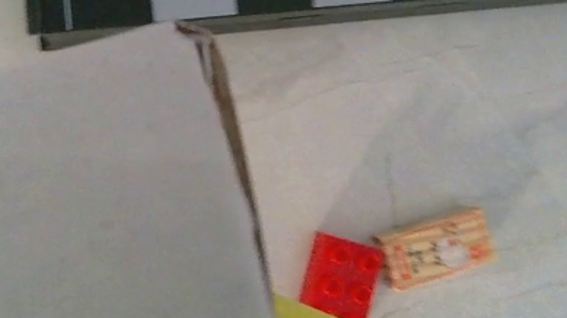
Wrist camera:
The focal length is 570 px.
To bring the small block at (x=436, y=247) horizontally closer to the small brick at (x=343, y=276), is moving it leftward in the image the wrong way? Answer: no
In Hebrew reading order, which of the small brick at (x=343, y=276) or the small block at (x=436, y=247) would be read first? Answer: the small block
